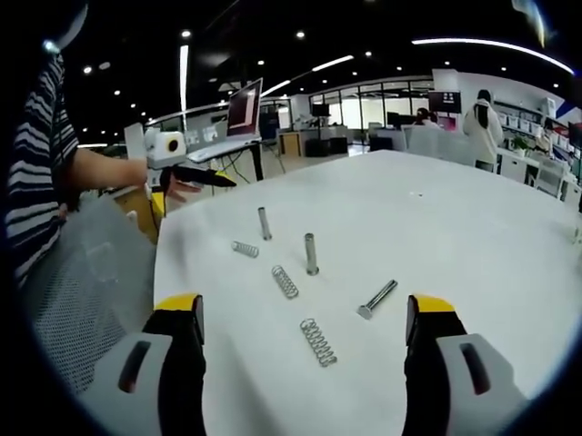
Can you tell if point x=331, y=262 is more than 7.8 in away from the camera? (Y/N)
Y
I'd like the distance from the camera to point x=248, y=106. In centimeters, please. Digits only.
67.2
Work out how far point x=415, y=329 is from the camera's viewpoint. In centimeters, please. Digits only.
6.8
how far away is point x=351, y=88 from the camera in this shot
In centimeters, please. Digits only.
481.1
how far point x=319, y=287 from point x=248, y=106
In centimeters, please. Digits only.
73.0
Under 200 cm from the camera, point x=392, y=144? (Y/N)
N
